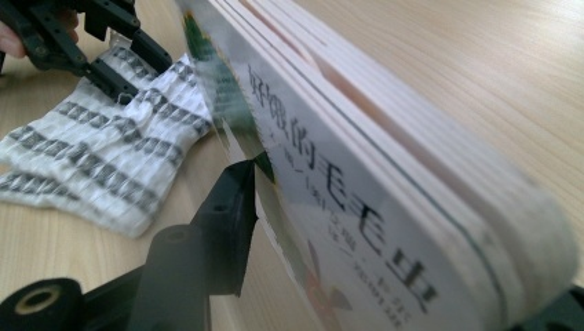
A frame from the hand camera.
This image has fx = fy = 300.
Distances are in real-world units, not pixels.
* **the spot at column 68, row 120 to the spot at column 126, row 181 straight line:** 9.1 cm
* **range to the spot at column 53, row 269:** 16.7 cm
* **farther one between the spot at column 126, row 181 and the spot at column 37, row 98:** the spot at column 37, row 98
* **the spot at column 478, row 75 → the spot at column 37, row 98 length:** 38.7 cm
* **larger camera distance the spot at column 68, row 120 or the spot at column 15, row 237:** the spot at column 68, row 120
